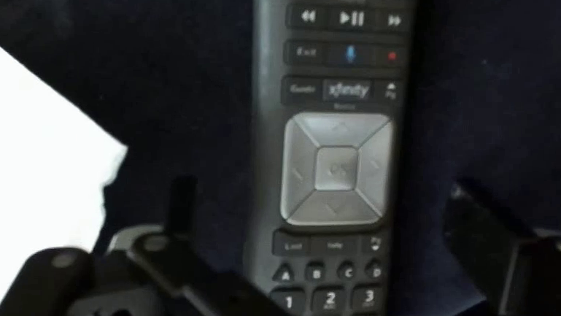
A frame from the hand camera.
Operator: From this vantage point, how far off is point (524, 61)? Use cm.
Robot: 16.0 cm
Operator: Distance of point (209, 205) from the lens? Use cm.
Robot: 17.5 cm
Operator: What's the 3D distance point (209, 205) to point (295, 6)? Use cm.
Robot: 6.9 cm
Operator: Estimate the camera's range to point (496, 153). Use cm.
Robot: 16.7 cm
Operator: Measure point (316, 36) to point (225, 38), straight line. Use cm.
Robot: 3.5 cm
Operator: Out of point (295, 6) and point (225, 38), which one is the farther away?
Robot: point (225, 38)
